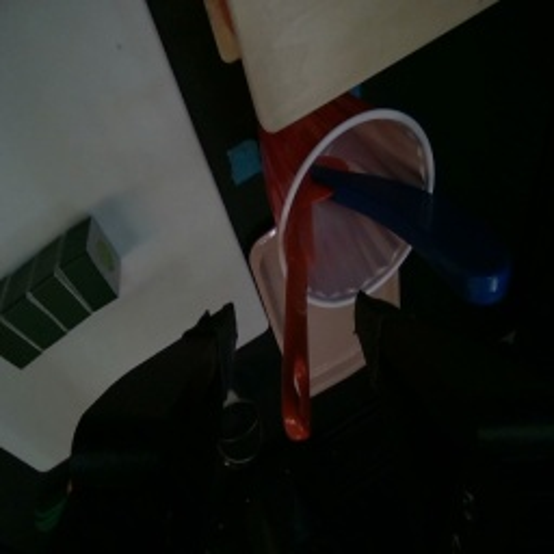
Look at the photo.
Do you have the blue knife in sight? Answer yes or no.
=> Yes.
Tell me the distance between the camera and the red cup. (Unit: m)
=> 0.202
